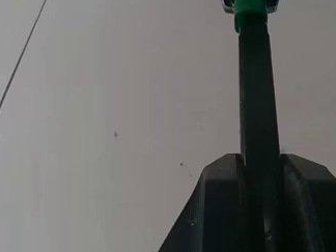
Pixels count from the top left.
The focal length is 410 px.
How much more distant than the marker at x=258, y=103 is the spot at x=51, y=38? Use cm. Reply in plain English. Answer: Around 18.5 cm deeper.
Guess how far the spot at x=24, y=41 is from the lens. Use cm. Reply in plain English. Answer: 29.1 cm, roughly.
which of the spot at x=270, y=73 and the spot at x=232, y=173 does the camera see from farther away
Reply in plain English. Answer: Farther: the spot at x=270, y=73
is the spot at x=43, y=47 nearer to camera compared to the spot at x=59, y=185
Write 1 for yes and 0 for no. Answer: 0
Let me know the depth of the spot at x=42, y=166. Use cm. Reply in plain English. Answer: 22.0 cm or so.
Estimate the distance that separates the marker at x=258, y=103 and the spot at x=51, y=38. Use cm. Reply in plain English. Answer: Around 21.5 cm, point to point.
